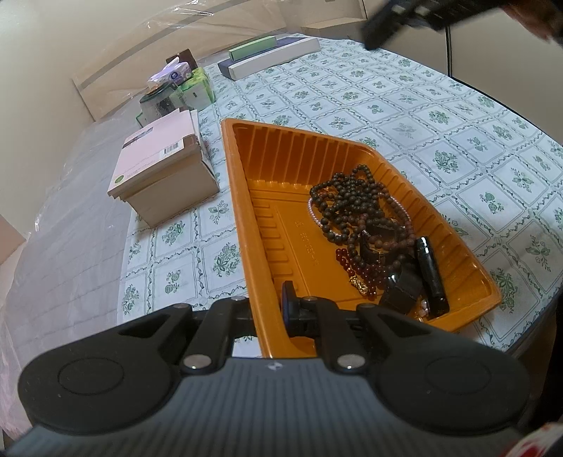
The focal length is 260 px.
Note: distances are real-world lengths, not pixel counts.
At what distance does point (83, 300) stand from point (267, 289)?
44.9cm

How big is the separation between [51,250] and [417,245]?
2.737ft

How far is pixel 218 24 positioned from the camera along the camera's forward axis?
138.2cm

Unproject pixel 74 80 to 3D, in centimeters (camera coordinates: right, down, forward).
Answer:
(-147.9, -105.2, 128.2)

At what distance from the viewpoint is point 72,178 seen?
83.4 cm

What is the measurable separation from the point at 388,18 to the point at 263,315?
21.1 centimetres

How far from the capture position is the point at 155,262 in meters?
0.375

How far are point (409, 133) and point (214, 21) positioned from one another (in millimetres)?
1693

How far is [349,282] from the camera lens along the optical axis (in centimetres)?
22.4

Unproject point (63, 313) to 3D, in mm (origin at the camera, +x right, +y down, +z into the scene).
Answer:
(-422, 181, 372)

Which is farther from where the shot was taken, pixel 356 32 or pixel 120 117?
pixel 356 32

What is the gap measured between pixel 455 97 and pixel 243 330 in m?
0.619

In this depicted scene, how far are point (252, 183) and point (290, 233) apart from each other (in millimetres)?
81

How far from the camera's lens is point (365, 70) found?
60.2cm

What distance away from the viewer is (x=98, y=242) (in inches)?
18.51

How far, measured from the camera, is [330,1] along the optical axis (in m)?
1.481

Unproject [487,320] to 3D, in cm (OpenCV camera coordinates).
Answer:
(20.2, 9.3, 17.2)

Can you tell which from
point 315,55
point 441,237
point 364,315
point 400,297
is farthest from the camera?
point 315,55

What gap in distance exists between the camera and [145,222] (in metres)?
0.454

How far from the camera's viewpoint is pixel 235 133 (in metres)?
0.268

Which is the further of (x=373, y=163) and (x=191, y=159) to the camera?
(x=191, y=159)

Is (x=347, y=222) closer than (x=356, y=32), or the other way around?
(x=347, y=222)

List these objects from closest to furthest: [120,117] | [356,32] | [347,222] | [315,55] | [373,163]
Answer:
[347,222]
[373,163]
[315,55]
[120,117]
[356,32]
